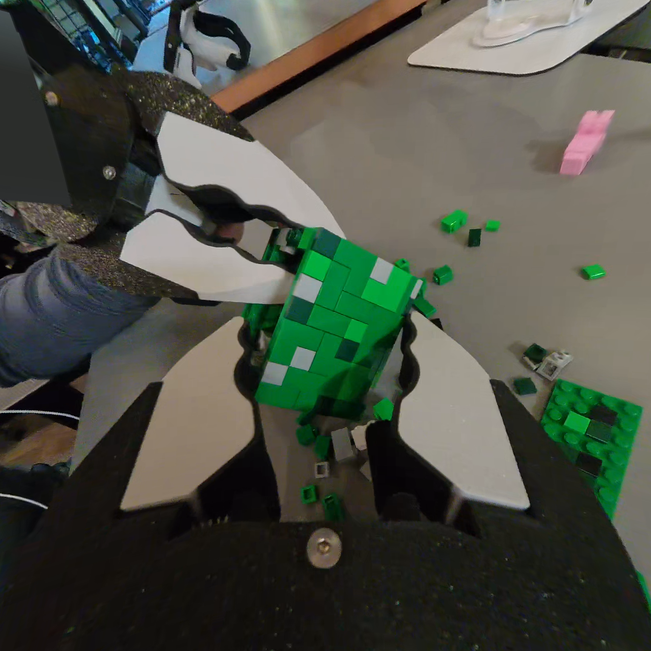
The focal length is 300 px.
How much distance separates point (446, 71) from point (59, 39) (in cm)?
116.9

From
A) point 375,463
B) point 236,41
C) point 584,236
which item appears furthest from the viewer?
point 236,41

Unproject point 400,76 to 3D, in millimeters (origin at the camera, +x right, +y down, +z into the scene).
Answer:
(105, -348, 440)

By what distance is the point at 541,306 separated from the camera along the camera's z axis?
178 millimetres

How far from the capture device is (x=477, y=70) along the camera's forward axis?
36.6 cm

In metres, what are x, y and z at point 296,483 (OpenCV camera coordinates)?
(-0.016, 0.089, 0.167)

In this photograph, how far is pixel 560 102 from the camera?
283 millimetres

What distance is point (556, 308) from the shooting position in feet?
0.573

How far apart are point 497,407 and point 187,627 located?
7.8cm

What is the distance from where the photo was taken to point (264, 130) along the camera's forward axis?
1.636 ft

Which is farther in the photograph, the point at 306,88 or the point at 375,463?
the point at 306,88

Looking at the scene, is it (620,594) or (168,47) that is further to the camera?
(168,47)

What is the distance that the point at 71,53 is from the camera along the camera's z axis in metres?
0.876

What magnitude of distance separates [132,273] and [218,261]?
4.0 cm

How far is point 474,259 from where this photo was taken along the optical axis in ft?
0.706

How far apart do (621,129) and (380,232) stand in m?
0.197

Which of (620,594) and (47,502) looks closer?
(620,594)

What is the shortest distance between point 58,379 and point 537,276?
46.6 centimetres

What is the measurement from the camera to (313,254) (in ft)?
0.361

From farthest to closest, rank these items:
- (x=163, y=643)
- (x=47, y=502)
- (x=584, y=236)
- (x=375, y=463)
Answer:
1. (x=47, y=502)
2. (x=584, y=236)
3. (x=375, y=463)
4. (x=163, y=643)

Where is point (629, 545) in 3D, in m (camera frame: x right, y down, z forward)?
(0.117, 0.085, 0.112)

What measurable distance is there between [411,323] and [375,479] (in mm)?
87

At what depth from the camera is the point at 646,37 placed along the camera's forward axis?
0.294m
